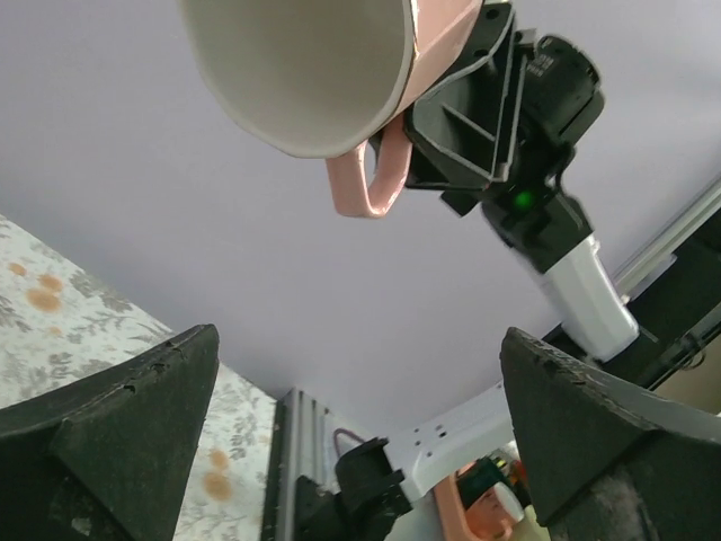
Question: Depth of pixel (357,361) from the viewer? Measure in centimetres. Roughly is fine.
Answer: about 86cm

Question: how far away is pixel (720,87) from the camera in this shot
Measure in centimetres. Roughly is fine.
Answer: about 76cm

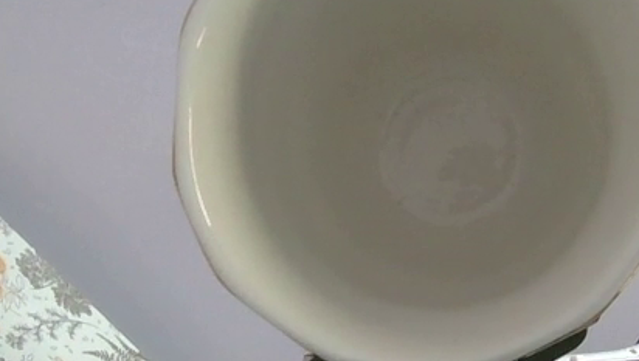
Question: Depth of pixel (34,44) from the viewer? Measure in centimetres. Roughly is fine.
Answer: about 77cm

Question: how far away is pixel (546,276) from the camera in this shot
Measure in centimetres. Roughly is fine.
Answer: about 10cm

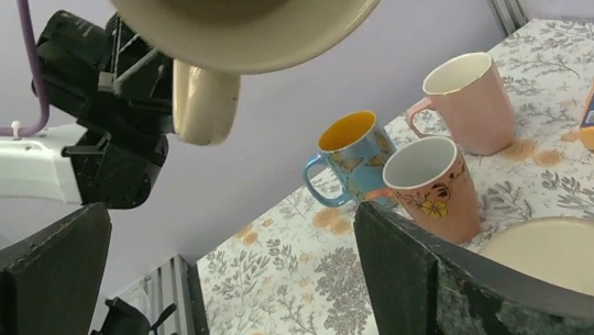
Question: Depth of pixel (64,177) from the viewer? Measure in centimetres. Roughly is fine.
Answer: about 38cm

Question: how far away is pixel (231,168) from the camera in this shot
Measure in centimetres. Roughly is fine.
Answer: about 84cm

